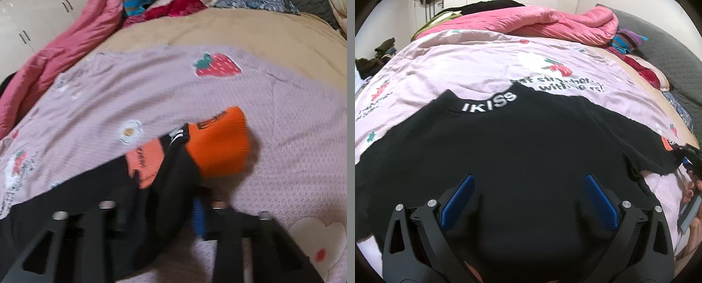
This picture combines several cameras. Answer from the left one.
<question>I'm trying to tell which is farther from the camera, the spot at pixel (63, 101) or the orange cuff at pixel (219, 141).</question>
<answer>the spot at pixel (63, 101)</answer>
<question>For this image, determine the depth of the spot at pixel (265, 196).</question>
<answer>9.9 cm</answer>
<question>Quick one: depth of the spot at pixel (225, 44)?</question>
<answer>25.1 cm</answer>
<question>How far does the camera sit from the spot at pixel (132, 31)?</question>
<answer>63.5 cm</answer>
